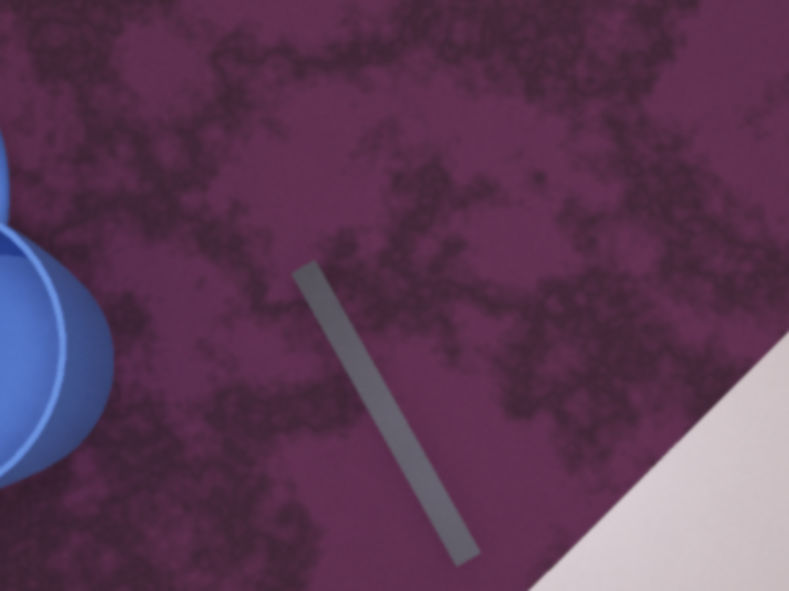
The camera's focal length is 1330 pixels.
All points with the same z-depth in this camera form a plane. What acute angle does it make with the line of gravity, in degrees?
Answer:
about 84°
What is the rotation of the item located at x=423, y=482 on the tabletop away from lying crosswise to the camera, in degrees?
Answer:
about 60°
